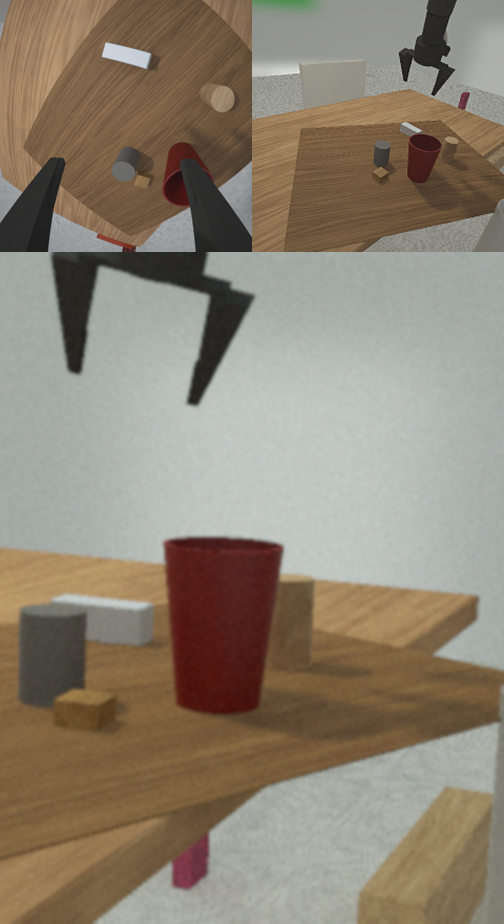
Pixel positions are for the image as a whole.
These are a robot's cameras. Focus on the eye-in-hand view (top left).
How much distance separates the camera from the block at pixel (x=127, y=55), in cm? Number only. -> 24.0
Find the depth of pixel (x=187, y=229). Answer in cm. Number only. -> 155.4
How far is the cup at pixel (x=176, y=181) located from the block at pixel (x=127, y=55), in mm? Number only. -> 238
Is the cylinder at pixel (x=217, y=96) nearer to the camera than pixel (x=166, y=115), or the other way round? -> cylinder at pixel (x=217, y=96)
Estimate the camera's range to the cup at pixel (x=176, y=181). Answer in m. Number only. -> 0.270
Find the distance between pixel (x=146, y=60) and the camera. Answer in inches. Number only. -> 9.3
